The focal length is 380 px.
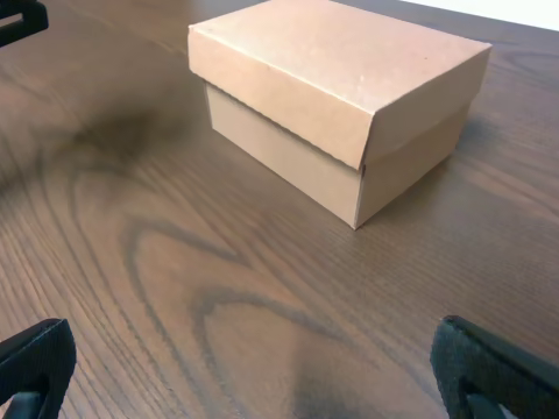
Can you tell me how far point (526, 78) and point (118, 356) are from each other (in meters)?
0.49

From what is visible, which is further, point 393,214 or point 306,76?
point 393,214

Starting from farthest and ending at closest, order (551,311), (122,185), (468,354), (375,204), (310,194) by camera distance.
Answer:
1. (122,185)
2. (310,194)
3. (375,204)
4. (551,311)
5. (468,354)

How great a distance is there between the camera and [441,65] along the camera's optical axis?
0.831 ft

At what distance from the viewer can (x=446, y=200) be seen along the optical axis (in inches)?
12.26

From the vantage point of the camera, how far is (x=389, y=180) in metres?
0.29

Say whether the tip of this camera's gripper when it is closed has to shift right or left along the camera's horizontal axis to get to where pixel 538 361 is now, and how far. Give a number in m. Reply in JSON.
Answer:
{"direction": "right", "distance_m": 0.053}

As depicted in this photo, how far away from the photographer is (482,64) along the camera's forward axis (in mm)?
281

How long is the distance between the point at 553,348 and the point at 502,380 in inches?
7.84

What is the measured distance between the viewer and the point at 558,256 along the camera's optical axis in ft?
0.89

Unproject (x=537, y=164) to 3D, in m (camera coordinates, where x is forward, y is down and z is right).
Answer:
(0.337, -0.038, 0.219)

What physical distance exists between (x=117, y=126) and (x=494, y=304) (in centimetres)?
38.4

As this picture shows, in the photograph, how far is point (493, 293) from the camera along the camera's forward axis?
0.828ft

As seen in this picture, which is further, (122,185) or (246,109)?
(122,185)

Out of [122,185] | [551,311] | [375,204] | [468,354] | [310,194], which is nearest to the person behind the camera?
[468,354]

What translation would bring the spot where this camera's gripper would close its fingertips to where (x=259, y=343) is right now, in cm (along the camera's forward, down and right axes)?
(13.8, 4.8, -0.5)

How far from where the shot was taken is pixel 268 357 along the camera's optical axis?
226mm

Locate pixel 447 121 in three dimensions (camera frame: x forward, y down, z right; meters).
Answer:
(0.299, -0.067, 0.128)

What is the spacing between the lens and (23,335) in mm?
77

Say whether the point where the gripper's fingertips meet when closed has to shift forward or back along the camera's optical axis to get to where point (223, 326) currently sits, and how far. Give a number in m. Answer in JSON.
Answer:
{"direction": "forward", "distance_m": 0.146}

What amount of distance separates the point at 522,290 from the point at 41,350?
27.3 centimetres

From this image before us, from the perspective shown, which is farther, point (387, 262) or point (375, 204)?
point (375, 204)

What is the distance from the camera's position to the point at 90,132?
1.315ft

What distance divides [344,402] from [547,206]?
0.730 feet

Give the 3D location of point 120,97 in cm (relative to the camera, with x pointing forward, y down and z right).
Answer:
(45.1, -13.9, -19.7)

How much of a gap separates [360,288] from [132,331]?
0.15 meters

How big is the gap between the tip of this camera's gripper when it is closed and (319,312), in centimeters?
15.8
